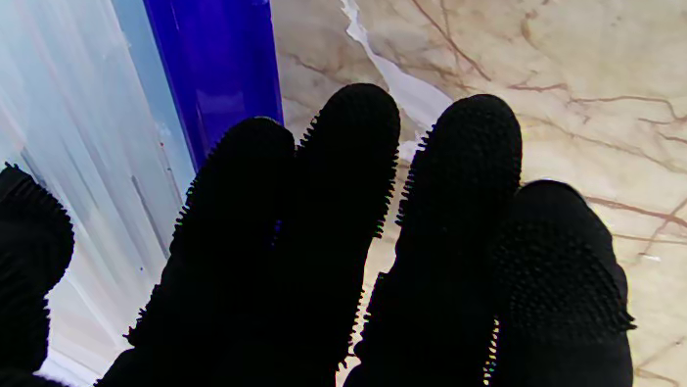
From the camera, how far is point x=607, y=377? Approx. 9.8 centimetres
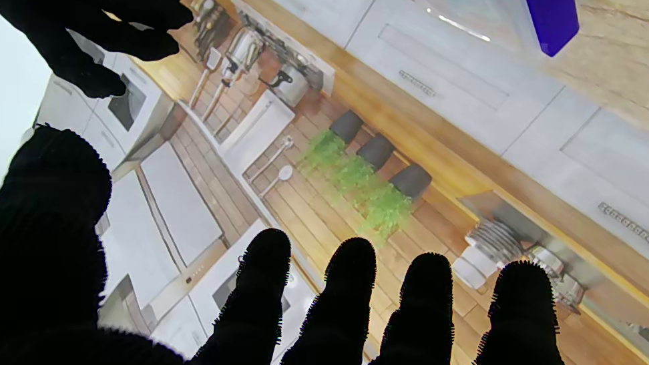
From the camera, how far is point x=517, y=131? Approx. 52.7 centimetres
